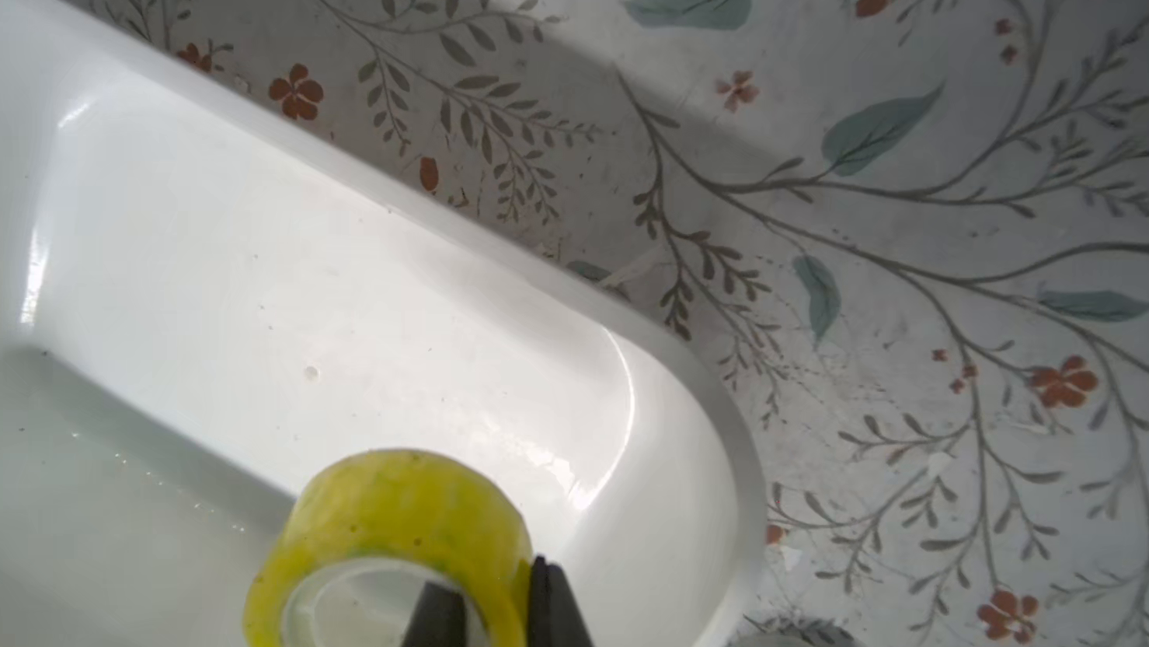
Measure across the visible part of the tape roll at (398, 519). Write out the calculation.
Real size ≈ 4.8 cm
Edge pixels: (252, 584), (527, 603)
Size in the image = √((527 - 252)² + (603 - 584)²) = 276 px
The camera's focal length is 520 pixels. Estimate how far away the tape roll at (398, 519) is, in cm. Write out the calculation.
Distance from the camera = focal length × real size / size in the image = 520 × 4.8 / 276 = 9.0 cm
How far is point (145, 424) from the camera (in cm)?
19.9
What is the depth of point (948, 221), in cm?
14.8
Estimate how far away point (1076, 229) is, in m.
0.144
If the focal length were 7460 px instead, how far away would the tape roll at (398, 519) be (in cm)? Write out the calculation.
Distance from the camera = focal length × real size / size in the image = 7460 × 4.8 / 276 = 129.7 cm
